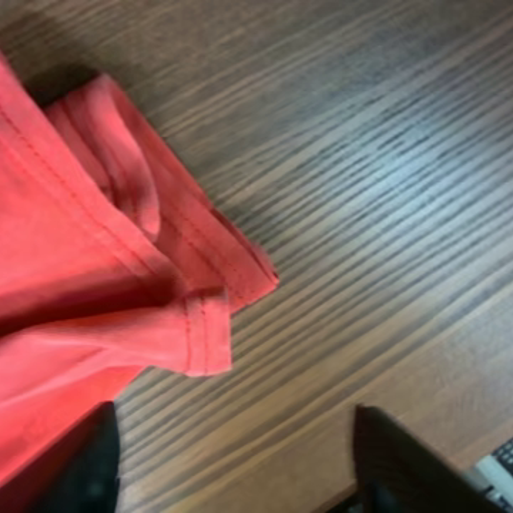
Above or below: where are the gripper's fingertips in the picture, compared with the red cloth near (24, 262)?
below
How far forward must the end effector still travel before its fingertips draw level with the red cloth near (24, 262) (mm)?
about 66 mm
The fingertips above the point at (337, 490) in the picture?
yes
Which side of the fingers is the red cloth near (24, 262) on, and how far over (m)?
left by 0.074 m
